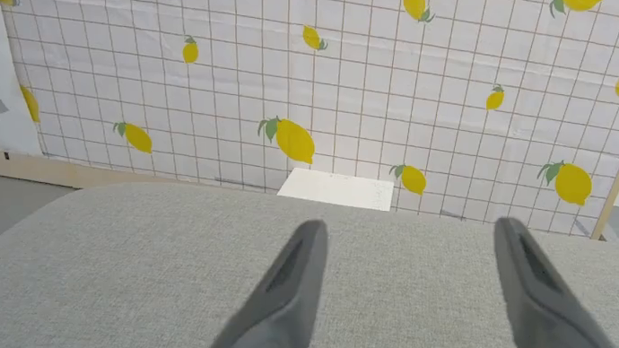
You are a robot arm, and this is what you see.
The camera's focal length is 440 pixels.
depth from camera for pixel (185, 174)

Approximately 1040 millimetres.

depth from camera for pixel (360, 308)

Approximately 289 millimetres.

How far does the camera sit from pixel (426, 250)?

Approximately 356 millimetres.

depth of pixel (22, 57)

Approximately 997 millimetres.

